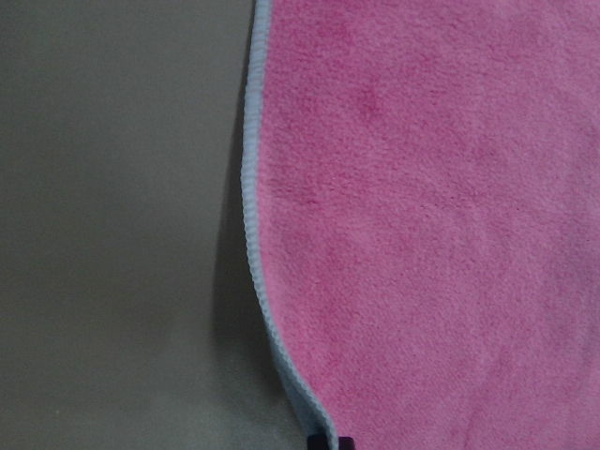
For this image, determine the depth of point (570, 397). The depth is 0.227 m.
For this image, determine the depth of point (156, 348). The depth is 0.162 m.
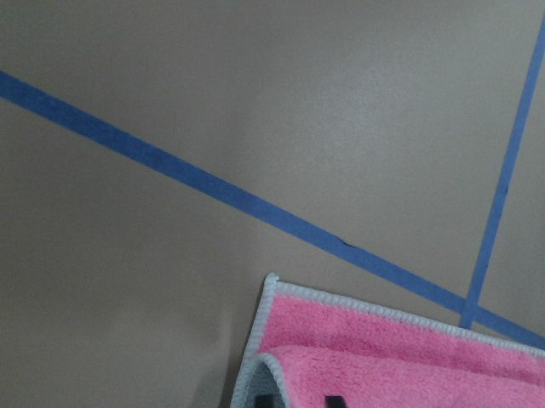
For this image, determine the depth of point (201, 87). The depth is 0.196 m.
For this image, determine the depth of point (22, 347). The depth is 0.164 m.
